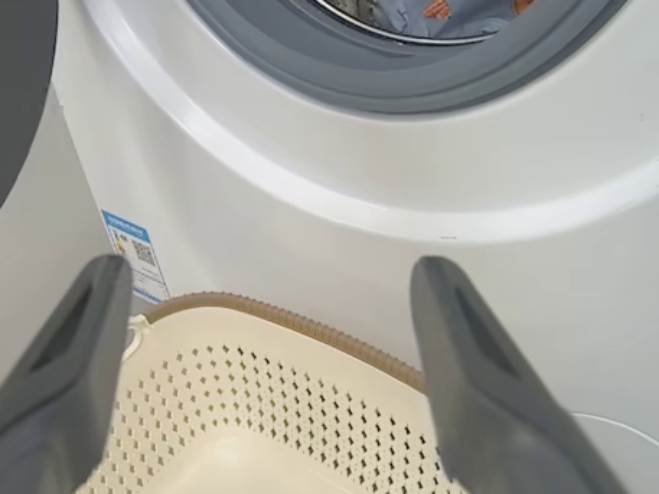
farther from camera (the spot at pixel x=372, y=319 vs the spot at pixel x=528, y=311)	spot at pixel x=372, y=319
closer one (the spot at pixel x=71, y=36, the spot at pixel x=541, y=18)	spot at pixel x=541, y=18
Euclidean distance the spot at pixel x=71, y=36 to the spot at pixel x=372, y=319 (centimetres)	31
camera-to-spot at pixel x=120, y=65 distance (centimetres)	49
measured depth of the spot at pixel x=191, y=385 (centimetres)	57
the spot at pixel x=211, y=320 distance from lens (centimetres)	54
